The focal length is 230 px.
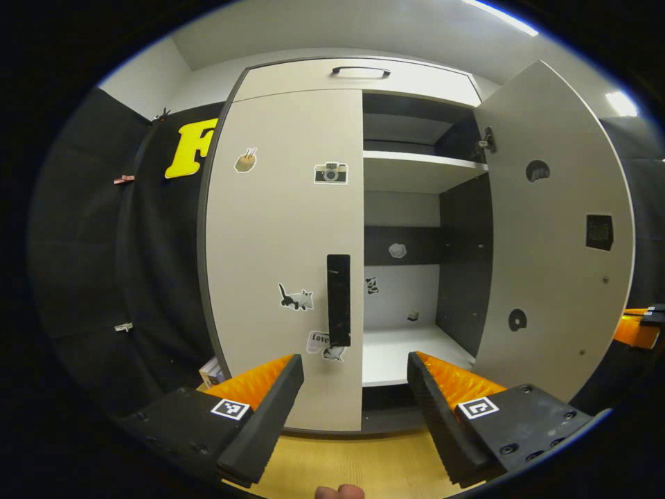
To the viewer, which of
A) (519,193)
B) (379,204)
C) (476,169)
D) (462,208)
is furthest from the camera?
(379,204)

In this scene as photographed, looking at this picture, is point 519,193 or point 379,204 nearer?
point 519,193

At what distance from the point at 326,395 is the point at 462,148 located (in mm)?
652

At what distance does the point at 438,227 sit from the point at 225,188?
1.821 ft

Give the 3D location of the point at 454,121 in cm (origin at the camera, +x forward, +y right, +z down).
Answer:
(37.4, 27.2, -34.1)

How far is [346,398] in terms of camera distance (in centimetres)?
33.1

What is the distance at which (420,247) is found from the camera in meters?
0.598

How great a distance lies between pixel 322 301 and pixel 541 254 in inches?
12.80

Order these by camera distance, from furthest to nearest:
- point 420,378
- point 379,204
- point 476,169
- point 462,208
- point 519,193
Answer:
point 379,204, point 462,208, point 476,169, point 519,193, point 420,378

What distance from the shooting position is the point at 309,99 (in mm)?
311

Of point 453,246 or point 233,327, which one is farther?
point 453,246

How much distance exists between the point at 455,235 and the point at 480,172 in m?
0.205

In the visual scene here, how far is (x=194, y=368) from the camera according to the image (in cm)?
75.0

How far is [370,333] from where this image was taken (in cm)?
58.8

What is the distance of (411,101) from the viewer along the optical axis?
328 millimetres

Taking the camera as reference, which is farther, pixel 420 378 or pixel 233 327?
pixel 233 327

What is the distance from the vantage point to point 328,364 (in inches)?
12.82

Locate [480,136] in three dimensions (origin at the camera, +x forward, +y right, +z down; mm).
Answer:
(309, 282, -256)

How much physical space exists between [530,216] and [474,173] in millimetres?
179

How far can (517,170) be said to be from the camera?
22.7 centimetres

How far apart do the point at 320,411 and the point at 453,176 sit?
621mm

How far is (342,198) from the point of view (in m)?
0.310

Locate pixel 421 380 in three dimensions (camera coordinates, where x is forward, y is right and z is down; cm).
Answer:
(10.2, 5.0, 8.8)
